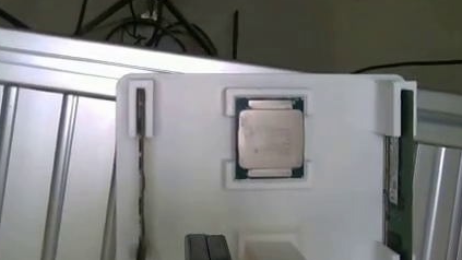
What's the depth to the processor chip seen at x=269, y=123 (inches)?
10.8 inches

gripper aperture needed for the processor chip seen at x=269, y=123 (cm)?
4.3 centimeters

